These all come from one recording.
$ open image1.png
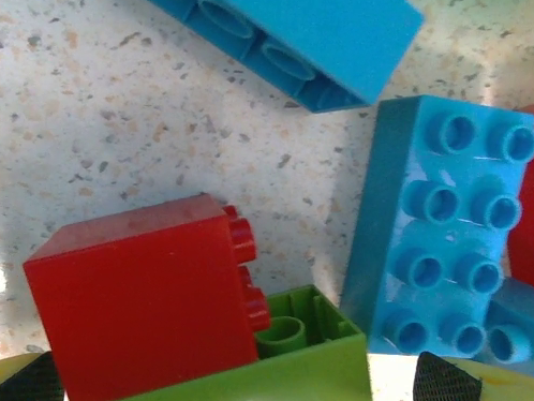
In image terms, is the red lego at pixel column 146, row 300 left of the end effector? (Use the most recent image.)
yes
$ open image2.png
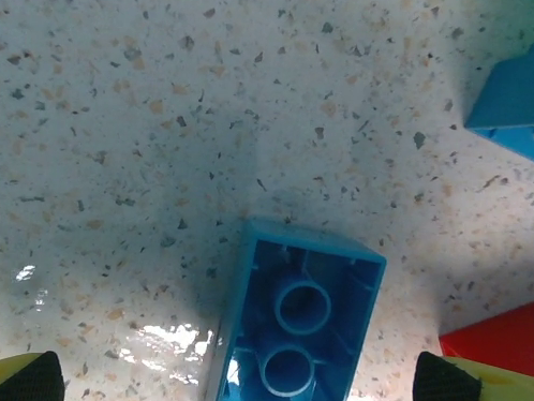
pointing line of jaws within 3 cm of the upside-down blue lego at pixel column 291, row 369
yes
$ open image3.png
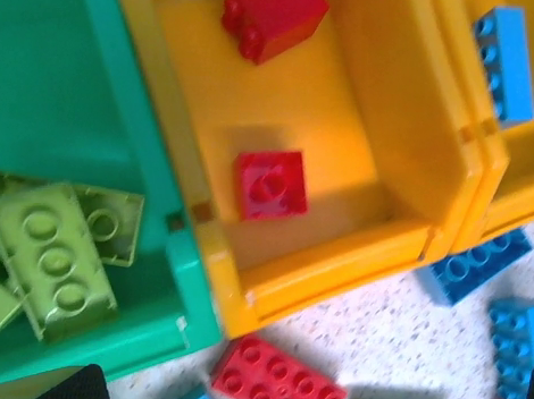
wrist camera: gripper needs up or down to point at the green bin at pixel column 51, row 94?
up
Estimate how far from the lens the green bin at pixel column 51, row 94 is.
21.0 cm
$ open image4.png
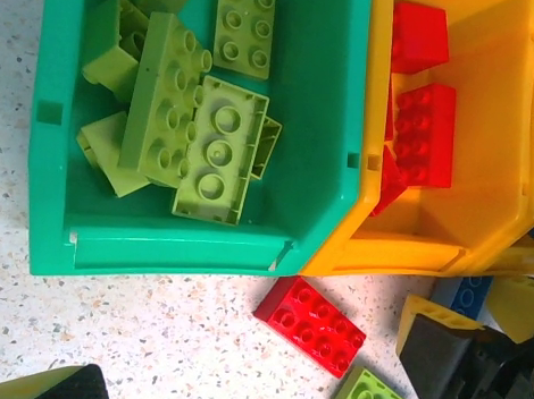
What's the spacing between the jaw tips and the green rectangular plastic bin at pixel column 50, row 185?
10.6 cm
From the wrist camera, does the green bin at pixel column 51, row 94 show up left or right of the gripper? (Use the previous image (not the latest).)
left
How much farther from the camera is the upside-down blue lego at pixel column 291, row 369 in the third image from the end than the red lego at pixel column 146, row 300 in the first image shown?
2.4 cm
